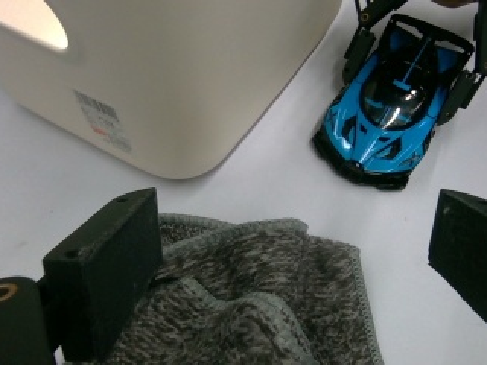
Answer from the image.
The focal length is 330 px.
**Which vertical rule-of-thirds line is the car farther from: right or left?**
left

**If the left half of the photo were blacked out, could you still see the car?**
yes

